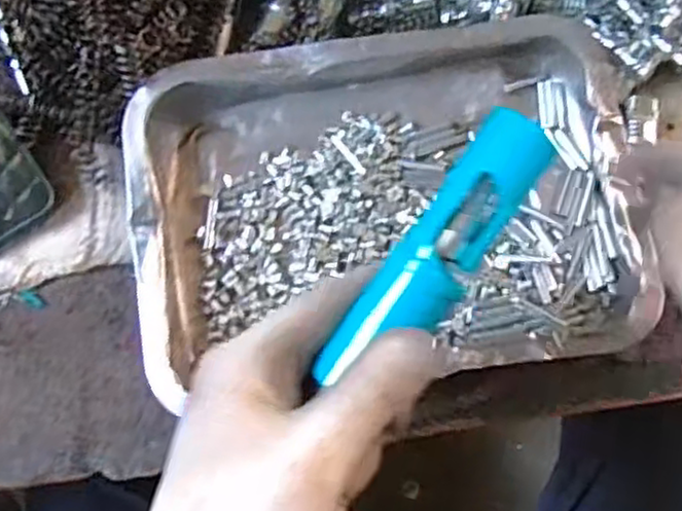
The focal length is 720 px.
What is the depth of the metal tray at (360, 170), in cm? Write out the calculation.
Edge pixels: (126, 219), (624, 147)
True size ≈ 26.1 cm
Apparent size = √((624 − 126)² + (219 − 147)²) = 503 px
Distance = focal length × true size / apparent size = 720 × 26.1 / 503 = 37.4 cm
